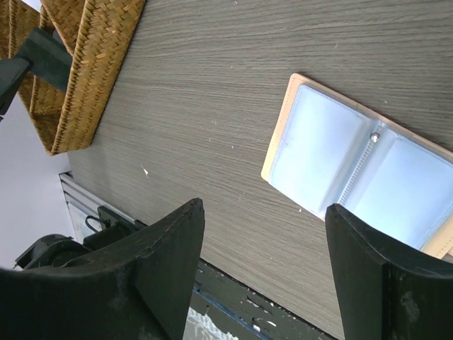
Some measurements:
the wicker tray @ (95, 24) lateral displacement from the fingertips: Left: 18.2 cm
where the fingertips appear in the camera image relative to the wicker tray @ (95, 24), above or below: Below
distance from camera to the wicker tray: 31.7 cm
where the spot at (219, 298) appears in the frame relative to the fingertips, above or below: Below
